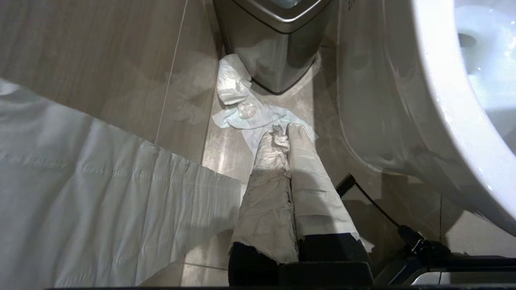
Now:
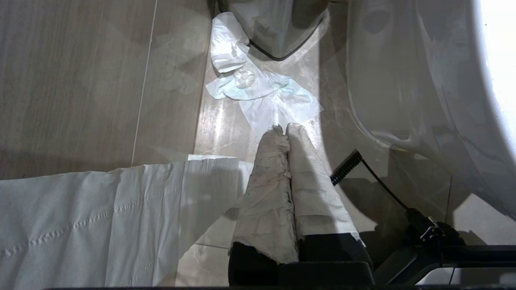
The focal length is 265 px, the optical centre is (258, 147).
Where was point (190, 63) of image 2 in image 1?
[199, 97]
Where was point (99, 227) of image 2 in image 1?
[143, 185]
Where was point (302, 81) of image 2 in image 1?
[298, 113]
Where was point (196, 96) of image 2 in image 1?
[203, 126]
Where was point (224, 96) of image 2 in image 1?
[228, 125]
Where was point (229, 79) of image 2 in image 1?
[233, 110]
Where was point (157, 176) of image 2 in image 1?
[179, 165]
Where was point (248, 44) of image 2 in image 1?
[250, 81]
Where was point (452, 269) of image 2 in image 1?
[439, 272]
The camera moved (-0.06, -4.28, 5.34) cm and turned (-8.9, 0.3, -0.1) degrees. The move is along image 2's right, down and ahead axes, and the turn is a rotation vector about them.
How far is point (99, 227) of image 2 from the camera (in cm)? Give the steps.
Match in image 1: (143, 185)
Lens distortion: small
Corrected for the turn = (143, 185) rotated by (8.9, -0.3, 0.1) degrees = (142, 143)
Disparity in y = 143 − 227 = -84 px
Pixels from centre = 143 − 147 = -4 px
Depth = (focal length × move down − pixels from centre × move ahead) / disparity = (265 × (-4.28) − (-4) × 5.34) / (-84) = (-1134.2 − (-21.36)) / (-84) = -1112.84 / (-84) = 13.2 cm
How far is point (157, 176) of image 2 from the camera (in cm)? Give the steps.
Match in image 1: (179, 165)
Lens distortion: small
Corrected for the turn = (179, 165) rotated by (8.9, -0.3, 0.1) degrees = (177, 124)
Disparity in y = 124 − 176 = -52 px
Pixels from centre = 124 − 147 = -23 px
Depth = (focal length × move down − pixels from centre × move ahead) / disparity = (265 × (-4.28) − (-23) × 5.34) / (-52) = (-1134.2 − (-122.82)) / (-52) = -1011.38 / (-52) = 19.4 cm
